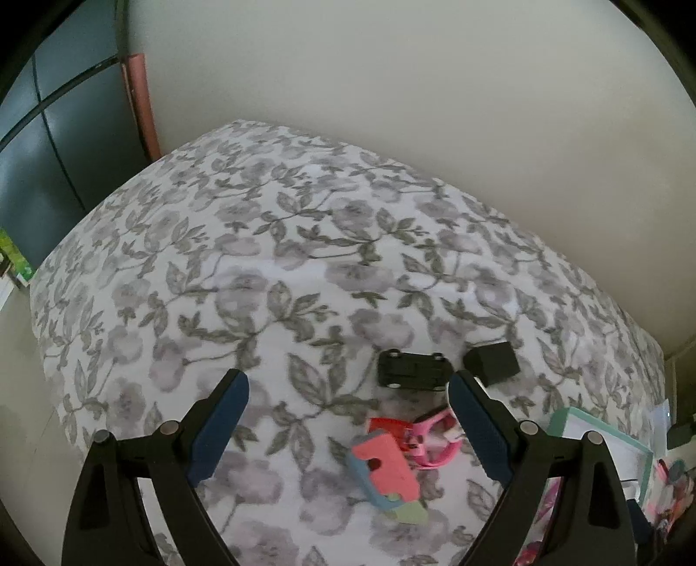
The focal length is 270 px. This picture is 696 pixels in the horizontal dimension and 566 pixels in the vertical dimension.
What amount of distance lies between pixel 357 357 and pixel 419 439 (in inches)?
3.89

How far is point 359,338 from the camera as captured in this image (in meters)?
0.262

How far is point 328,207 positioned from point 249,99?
1.706 ft

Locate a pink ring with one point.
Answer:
[431, 439]

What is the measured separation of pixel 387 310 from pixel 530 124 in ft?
1.299

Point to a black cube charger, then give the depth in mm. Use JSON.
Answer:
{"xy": [493, 362], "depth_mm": 226}

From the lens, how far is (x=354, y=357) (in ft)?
0.824

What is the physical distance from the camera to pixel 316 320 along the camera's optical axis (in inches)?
10.53

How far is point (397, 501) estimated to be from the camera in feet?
0.548

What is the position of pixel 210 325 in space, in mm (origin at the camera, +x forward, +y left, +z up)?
(255, 144, -28)

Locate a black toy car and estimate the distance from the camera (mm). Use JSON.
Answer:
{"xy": [411, 369], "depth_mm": 223}

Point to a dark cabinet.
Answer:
[42,152]

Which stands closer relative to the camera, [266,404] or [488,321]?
[266,404]

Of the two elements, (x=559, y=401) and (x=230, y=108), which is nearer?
(x=559, y=401)

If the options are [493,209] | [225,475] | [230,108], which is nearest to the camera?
[225,475]

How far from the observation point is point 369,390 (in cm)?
23.4

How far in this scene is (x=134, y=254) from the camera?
0.992ft

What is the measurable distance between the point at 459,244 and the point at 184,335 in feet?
1.202

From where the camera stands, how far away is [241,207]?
1.183 feet

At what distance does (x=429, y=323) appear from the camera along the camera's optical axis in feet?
0.907

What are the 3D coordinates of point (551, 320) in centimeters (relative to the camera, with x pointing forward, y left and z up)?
(27.5, -26.9, -2.8)
